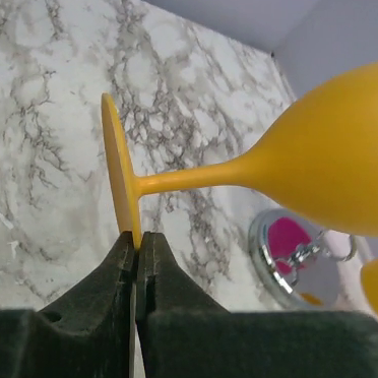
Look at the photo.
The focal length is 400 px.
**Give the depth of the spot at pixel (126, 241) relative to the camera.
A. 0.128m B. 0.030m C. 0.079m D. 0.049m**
A

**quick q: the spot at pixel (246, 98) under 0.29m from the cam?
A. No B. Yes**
A

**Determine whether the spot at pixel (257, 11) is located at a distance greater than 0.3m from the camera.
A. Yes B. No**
A

